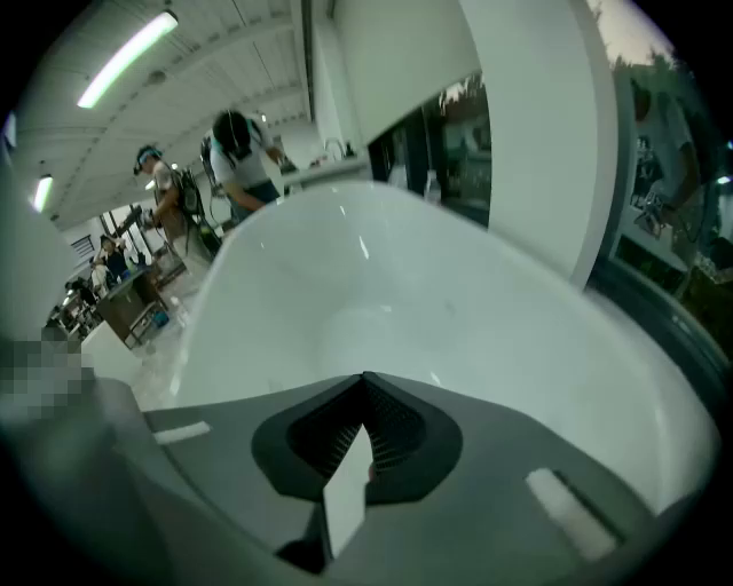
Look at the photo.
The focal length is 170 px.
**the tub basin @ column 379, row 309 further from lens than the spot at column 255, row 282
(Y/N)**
Y

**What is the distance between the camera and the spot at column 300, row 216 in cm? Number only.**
75.7

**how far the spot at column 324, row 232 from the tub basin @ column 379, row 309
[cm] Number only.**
43.9

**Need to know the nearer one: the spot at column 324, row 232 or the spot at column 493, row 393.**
spot at column 493, row 393

